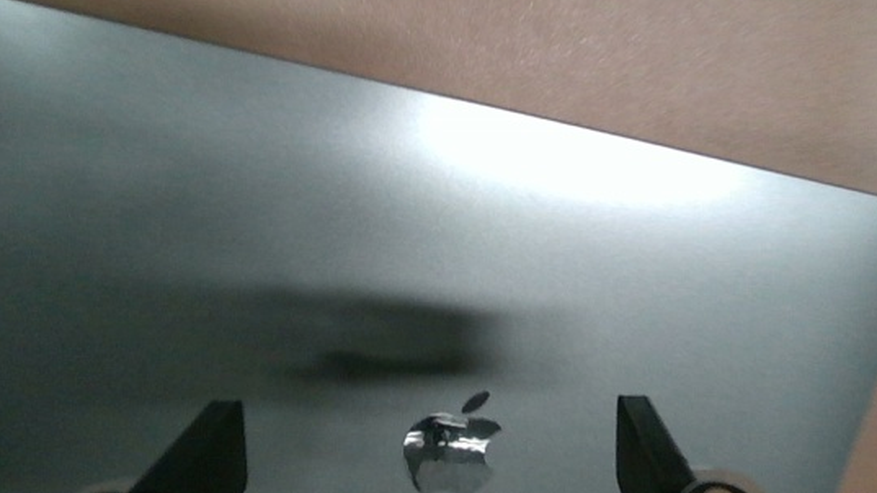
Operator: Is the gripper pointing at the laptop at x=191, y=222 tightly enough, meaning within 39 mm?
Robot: no
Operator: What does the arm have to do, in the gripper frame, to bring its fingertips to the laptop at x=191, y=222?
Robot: 67 mm to the left / 48 mm up / 12 mm forward
